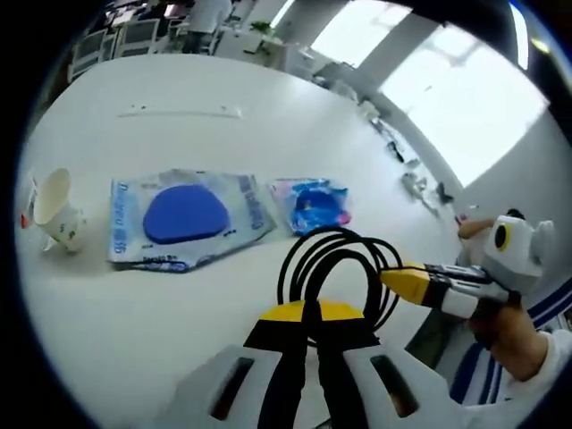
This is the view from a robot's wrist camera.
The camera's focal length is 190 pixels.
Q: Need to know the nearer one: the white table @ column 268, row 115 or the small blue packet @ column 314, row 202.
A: The small blue packet.
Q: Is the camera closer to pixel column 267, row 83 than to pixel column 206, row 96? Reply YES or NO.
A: NO.
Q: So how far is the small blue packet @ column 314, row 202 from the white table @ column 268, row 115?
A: 28.7 cm.
